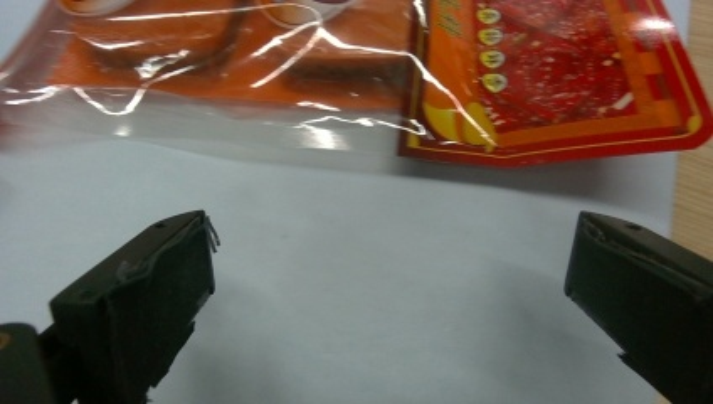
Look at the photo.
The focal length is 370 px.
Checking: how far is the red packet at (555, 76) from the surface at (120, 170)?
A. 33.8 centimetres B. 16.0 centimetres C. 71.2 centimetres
B.
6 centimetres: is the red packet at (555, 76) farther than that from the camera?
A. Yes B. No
A.
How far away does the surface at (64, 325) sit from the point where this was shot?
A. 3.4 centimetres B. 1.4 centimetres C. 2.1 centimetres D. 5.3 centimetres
D.
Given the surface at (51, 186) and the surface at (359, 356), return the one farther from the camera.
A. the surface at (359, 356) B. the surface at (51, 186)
B.
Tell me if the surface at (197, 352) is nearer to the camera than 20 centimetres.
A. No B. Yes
B.
